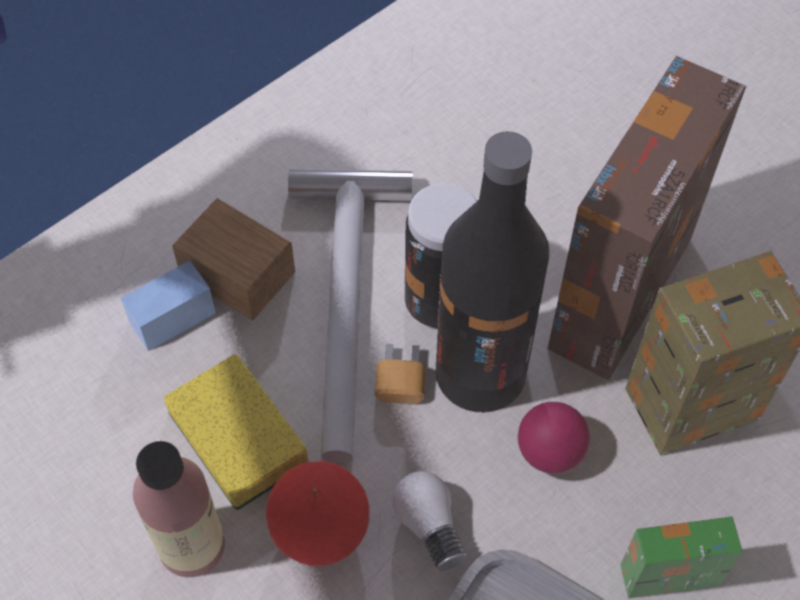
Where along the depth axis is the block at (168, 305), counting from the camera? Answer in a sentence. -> It's 104.3 cm away.
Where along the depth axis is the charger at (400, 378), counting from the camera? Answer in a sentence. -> It's 103.2 cm away.
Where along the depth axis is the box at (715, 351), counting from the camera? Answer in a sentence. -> It's 88.6 cm away.
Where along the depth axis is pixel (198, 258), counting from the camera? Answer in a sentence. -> It's 105.7 cm away.
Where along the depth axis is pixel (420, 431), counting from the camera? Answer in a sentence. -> It's 103.1 cm away.
